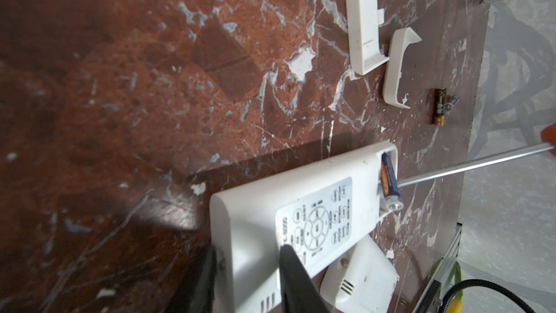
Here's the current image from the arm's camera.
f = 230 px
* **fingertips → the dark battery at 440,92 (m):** 0.314
